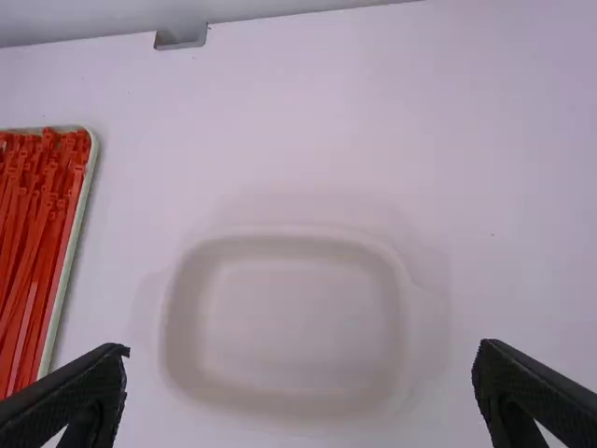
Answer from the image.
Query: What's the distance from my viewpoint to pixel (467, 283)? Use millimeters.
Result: 292 millimeters
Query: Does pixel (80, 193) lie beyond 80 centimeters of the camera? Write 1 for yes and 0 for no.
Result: 0
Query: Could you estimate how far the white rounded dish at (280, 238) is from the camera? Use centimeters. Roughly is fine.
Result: 30 centimeters
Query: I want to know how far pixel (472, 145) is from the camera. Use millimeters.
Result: 328 millimeters
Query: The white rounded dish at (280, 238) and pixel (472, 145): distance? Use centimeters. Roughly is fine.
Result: 19 centimeters
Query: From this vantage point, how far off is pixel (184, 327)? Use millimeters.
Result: 298 millimeters
